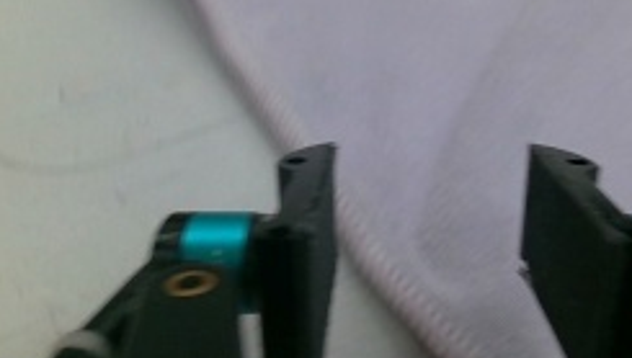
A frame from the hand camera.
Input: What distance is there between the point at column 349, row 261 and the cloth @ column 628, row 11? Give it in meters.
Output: 0.155 m
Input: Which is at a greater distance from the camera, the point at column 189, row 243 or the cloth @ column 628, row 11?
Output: the cloth @ column 628, row 11
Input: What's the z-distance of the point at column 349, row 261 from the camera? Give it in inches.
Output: 5.3 in
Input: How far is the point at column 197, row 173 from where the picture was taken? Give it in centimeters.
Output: 14.7 cm
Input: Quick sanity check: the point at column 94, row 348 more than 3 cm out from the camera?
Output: yes
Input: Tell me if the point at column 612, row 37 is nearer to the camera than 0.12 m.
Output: no
